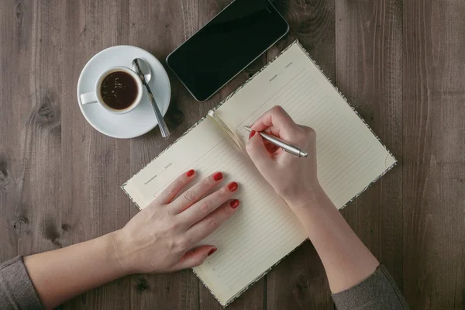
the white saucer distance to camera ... 0.899 m
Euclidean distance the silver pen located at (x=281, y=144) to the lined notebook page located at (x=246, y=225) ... 0.134 m
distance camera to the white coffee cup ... 0.881 m
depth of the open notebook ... 0.902 m
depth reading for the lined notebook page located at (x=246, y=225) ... 0.903 m
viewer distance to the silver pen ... 0.832 m
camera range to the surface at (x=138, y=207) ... 0.915 m
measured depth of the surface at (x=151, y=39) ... 0.920 m
